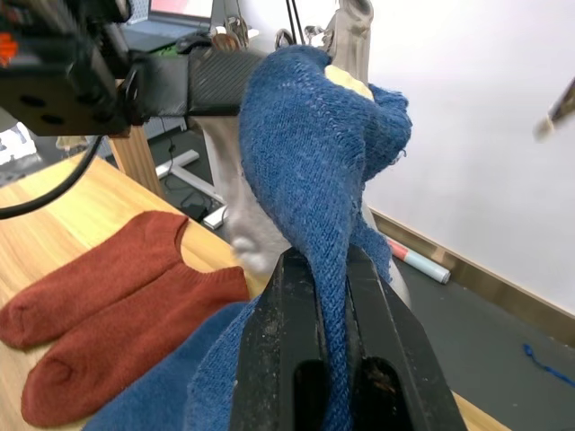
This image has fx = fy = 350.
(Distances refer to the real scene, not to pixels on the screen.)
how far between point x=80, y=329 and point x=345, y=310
31.0cm
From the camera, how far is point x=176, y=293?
32.8cm
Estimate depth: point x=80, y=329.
29.9cm
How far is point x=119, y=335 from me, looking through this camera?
29.4cm
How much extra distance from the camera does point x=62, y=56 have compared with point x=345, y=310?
3.1cm
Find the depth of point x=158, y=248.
37.1cm
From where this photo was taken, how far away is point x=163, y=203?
44.3cm
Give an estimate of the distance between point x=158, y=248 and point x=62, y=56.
29.3cm
